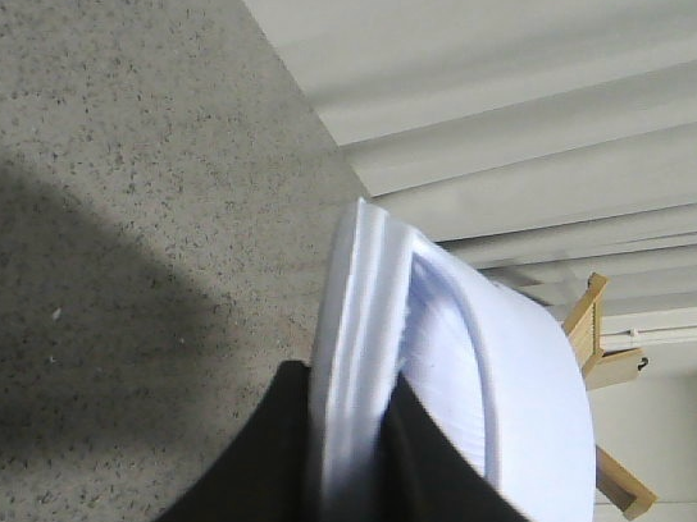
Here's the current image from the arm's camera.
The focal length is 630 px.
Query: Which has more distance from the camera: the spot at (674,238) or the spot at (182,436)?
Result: The spot at (674,238).
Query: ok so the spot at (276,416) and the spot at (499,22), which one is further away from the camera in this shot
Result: The spot at (499,22).
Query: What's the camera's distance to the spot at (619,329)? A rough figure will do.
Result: 57 inches.
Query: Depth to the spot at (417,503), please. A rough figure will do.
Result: 3 inches.
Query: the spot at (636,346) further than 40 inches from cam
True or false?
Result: True.
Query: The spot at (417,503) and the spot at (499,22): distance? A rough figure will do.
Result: 21 inches.
